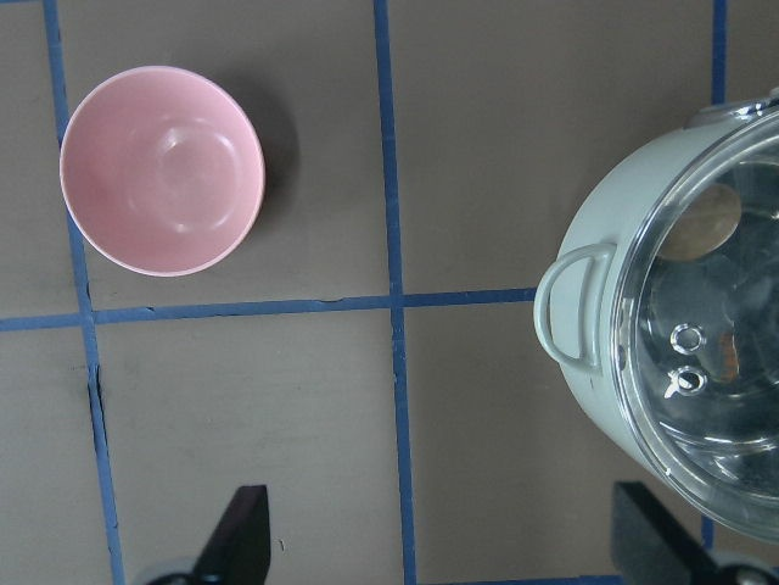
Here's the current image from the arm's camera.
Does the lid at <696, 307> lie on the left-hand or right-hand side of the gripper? Right.
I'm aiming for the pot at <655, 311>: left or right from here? Right.
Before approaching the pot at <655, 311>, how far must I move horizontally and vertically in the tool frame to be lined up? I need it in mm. Right 169 mm and up 21 mm.
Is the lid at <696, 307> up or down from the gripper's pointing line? Up.
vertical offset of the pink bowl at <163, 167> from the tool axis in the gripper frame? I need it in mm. Up 123 mm.
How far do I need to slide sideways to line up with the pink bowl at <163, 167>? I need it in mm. Left 181 mm.
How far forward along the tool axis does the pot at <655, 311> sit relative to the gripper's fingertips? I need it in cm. 23.2 cm.
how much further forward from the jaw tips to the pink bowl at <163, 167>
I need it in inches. 10.5 in.
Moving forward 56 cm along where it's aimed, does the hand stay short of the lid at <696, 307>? No.
